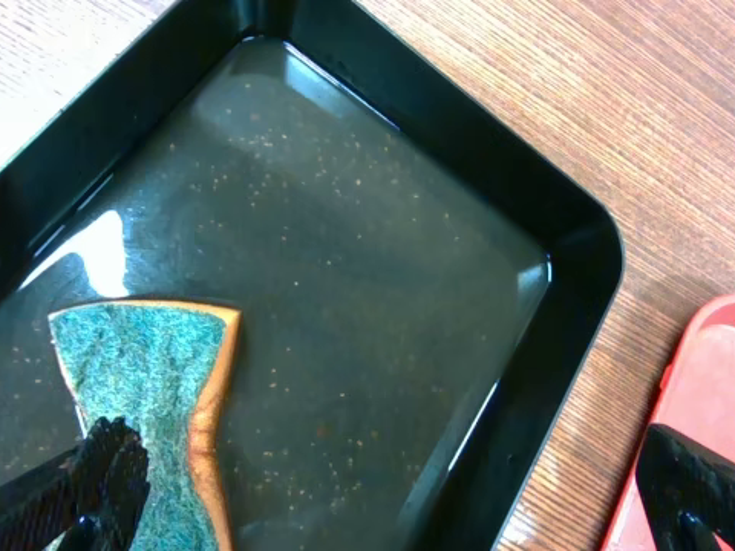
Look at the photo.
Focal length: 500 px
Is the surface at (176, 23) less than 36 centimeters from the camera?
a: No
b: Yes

b

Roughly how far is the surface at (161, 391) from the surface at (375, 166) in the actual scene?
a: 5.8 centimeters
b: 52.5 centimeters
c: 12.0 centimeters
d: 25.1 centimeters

c

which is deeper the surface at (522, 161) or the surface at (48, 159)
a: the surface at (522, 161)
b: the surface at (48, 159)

a

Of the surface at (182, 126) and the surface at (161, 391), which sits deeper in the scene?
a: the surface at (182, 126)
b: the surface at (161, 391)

a

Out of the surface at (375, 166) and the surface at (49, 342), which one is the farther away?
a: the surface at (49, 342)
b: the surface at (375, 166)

b

